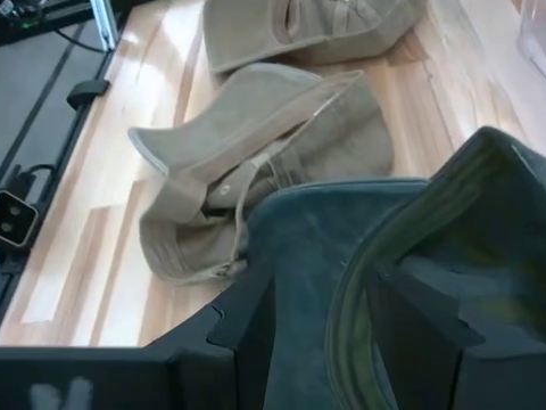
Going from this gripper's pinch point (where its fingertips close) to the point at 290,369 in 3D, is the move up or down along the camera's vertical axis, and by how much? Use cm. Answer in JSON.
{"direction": "down", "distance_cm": 8.2}

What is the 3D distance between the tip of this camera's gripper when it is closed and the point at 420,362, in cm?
4.2

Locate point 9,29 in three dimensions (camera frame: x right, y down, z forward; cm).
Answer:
(-45.9, -30.7, 65.7)

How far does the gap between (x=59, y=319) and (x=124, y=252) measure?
0.242 feet

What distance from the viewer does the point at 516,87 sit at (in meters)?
0.306

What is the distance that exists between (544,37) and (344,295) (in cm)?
30.6

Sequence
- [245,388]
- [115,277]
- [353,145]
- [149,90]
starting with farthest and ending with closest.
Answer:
1. [149,90]
2. [115,277]
3. [353,145]
4. [245,388]

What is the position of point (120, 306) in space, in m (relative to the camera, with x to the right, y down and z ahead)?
(-0.124, 0.083, 0.302)

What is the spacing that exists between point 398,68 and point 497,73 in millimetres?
88

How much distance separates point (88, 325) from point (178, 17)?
0.450m

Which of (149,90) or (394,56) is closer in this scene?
(394,56)

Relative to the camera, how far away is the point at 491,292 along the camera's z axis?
7.62 inches

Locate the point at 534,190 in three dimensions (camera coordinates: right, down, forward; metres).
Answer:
(0.128, -0.007, 0.174)

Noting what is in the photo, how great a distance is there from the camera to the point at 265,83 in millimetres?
354

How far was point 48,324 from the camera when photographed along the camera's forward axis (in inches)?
12.34

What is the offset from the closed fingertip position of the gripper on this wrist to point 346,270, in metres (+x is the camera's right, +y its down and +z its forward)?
(0.034, 0.024, 0.133)

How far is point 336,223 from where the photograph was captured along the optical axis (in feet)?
0.796

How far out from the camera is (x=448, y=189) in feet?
0.712

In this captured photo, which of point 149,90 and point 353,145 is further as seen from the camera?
point 149,90

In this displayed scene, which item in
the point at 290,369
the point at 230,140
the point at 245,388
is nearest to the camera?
the point at 245,388

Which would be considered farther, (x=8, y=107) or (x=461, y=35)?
(x=8, y=107)

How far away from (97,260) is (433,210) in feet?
0.934

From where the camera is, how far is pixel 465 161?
0.701 ft

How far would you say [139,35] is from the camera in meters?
0.555

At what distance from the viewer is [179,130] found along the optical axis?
395 mm

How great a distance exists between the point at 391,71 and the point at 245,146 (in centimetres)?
16.4

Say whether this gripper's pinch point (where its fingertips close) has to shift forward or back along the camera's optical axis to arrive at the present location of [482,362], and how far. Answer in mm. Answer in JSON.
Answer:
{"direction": "back", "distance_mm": 57}
